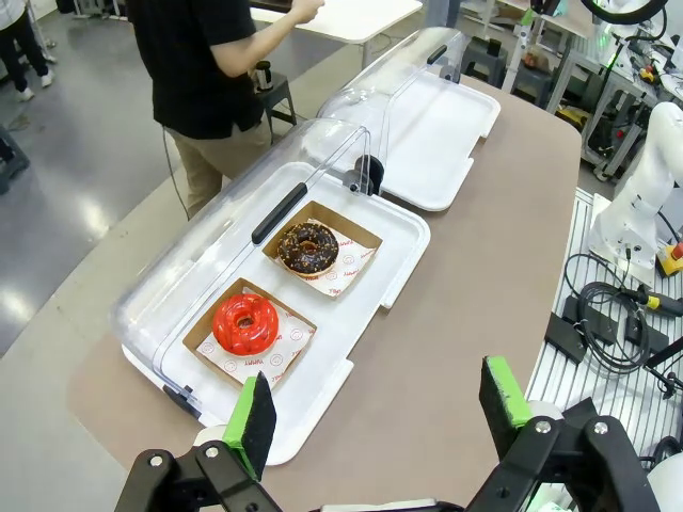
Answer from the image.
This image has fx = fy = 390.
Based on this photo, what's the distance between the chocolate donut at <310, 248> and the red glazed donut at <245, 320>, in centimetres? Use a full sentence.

Going straight from the chocolate donut at <310, 248> to the red glazed donut at <245, 320> covers 15.2 centimetres.

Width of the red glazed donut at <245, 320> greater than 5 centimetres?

Yes.

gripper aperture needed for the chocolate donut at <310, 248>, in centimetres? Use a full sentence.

For the chocolate donut at <310, 248>, the width is 9.0 centimetres.

